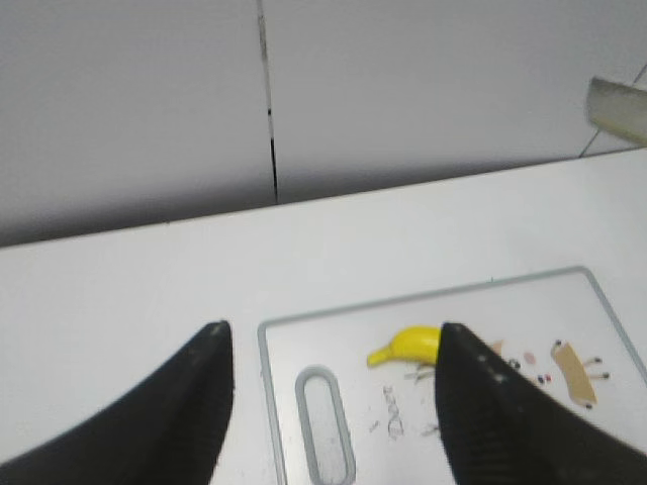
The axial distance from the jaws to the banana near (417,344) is 12 in.
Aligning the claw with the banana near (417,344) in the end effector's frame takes 3 in right and 7 in down.
